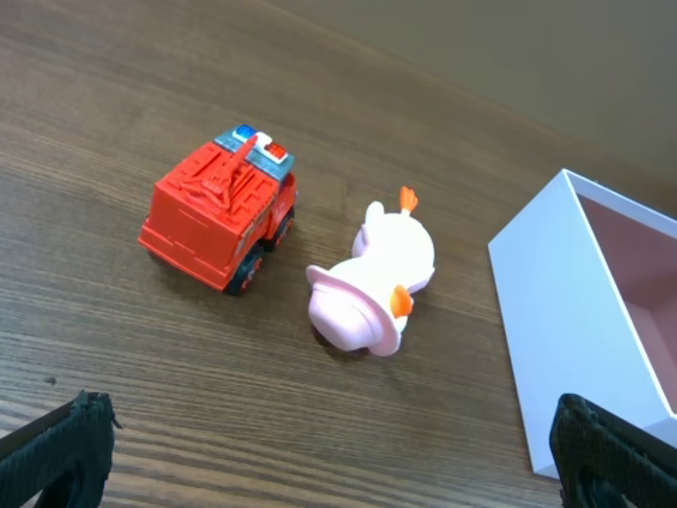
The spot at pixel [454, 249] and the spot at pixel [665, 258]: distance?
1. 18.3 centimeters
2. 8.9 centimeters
1. 18.3 centimeters
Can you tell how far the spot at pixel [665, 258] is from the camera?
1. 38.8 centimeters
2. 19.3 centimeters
1. 38.8 centimeters
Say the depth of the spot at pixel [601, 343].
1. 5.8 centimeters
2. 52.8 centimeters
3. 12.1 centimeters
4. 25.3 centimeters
4. 25.3 centimeters
